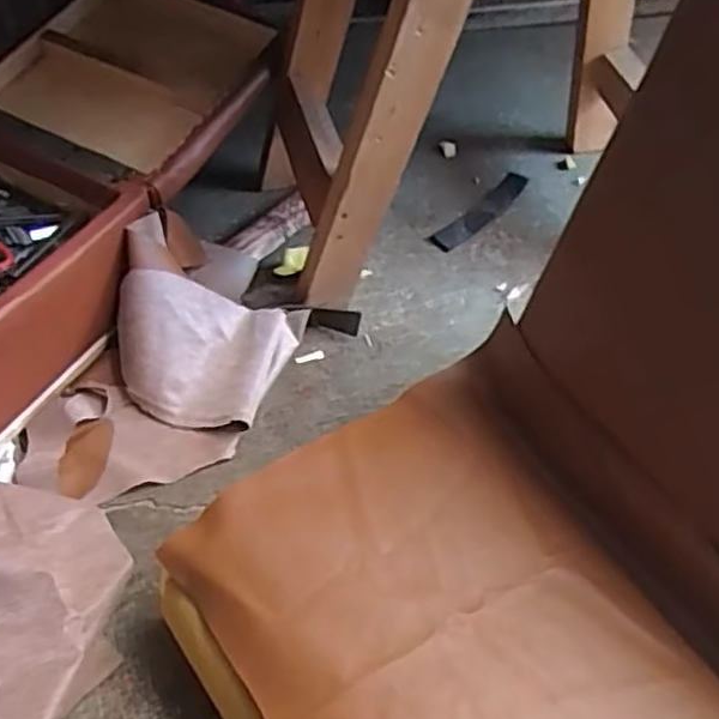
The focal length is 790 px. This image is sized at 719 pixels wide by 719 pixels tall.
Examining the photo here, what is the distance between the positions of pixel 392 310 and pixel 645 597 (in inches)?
16.34

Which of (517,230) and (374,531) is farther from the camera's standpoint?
(517,230)

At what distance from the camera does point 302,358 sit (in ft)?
2.62

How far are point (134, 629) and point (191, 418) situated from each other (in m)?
0.20

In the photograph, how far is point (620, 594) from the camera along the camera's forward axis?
52.6cm

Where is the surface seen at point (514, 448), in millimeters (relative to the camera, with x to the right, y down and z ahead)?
(115, 68, 598)

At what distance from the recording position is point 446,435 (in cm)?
59.6

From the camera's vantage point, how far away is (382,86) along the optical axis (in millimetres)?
644

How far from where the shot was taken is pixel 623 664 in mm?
497

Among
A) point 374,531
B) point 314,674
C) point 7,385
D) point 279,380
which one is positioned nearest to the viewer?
point 314,674

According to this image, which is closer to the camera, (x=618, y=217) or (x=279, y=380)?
(x=618, y=217)

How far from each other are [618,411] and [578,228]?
128 millimetres

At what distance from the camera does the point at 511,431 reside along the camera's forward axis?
0.61 m

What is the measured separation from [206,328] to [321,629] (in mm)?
361

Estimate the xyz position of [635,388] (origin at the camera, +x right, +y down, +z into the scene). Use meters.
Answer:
(0.185, 0.021, 0.545)

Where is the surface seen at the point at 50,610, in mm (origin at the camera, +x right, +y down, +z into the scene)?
(-241, 196, 593)

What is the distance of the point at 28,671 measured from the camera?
0.57 metres

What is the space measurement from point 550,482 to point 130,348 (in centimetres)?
39.6

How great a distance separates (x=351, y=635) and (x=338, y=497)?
0.10 metres

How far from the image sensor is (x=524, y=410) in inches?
23.84

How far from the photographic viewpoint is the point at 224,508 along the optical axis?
0.54 meters

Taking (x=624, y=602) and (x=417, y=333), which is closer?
(x=624, y=602)

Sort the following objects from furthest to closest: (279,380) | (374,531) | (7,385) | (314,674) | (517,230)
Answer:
(517,230) → (279,380) → (7,385) → (374,531) → (314,674)
